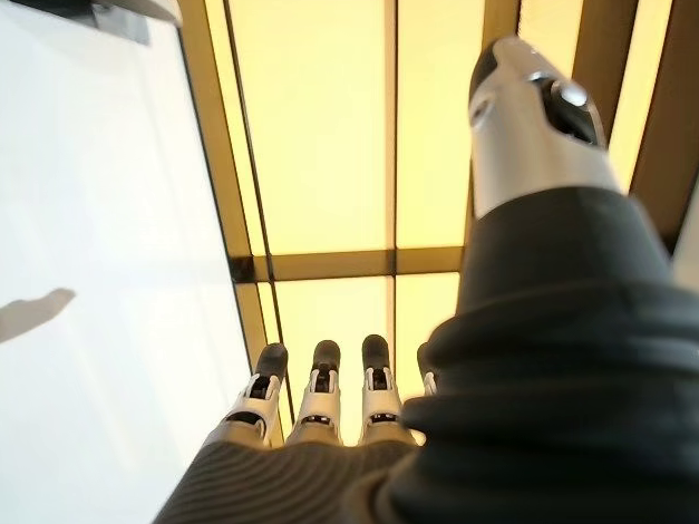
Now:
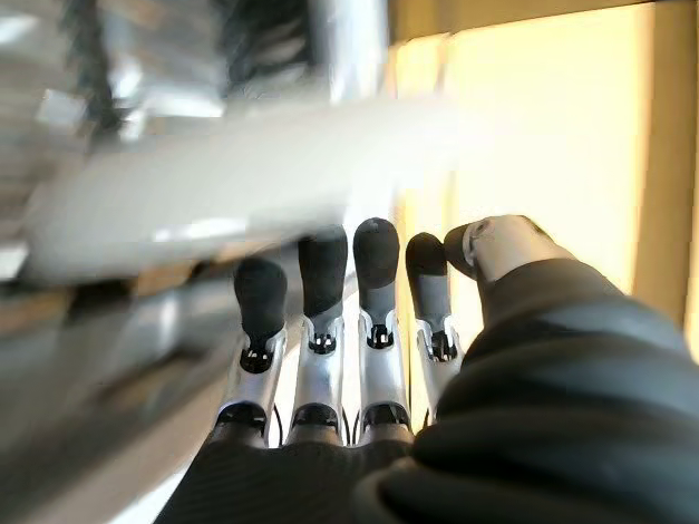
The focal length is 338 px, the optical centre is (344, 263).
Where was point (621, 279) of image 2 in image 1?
[374, 85]
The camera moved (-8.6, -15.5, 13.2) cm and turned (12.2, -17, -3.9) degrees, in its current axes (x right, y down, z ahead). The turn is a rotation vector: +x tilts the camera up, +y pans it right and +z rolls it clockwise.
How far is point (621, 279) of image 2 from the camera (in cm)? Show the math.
In image 1: (374, 85)
Lens distortion: small
Without the rotation = (374, 85) rotated by (-12.2, 17, 3.9) degrees = (484, 165)
Parallax in x = 484 - 621 = -137 px
Pixels from centre = 484 - 344 = 140 px
Depth = (focal length * move right - pixels from centre * move ahead) / parallax = (338 * (-8.6) - 140 * 13.2) / (-137) = (-2906.8 - 1848) / (-137) = -4754.8 / (-137) = 34.7 cm
